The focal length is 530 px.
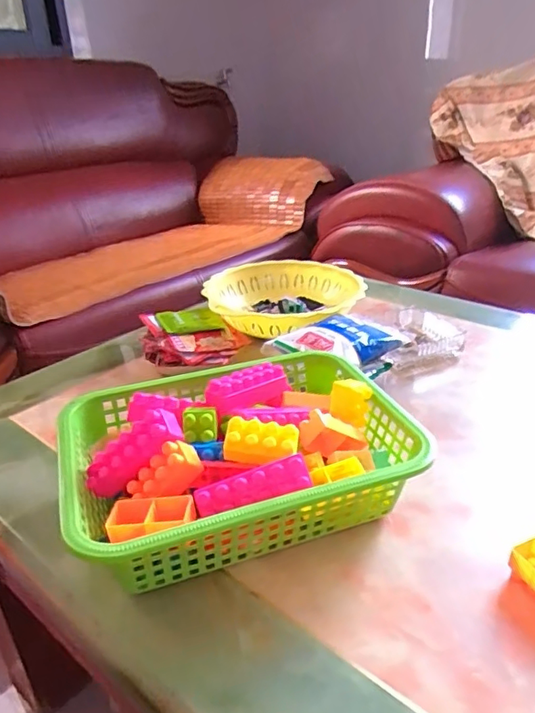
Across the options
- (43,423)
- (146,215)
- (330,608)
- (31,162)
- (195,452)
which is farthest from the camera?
(146,215)

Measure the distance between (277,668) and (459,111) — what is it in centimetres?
190.8

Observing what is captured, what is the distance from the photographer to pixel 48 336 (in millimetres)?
1109

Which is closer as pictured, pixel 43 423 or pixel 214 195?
pixel 43 423

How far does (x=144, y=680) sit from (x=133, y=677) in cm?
1.0

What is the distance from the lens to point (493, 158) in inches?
65.00

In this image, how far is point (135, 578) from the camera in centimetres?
38.9

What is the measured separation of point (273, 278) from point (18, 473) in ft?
1.763

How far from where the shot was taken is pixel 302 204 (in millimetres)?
1662

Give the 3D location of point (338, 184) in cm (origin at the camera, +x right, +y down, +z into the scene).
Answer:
(23.6, -57.4, 175.6)

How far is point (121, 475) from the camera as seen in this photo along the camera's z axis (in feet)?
1.437

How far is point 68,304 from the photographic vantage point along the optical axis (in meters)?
1.177

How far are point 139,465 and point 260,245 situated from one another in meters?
1.260

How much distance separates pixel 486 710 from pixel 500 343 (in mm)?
560

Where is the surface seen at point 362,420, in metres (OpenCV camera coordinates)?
(0.092, 0.062, 0.510)

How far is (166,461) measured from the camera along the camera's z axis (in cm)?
42.2

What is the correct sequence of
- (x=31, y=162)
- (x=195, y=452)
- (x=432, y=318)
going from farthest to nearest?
(x=31, y=162) → (x=432, y=318) → (x=195, y=452)

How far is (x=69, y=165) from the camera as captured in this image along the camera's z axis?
170.8cm

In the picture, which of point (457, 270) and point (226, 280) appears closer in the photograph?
point (226, 280)

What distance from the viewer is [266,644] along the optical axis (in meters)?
0.371

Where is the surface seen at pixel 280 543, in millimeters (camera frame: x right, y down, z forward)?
(10, 153, 429)

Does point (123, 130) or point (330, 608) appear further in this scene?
point (123, 130)

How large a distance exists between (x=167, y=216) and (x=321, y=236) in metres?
0.636
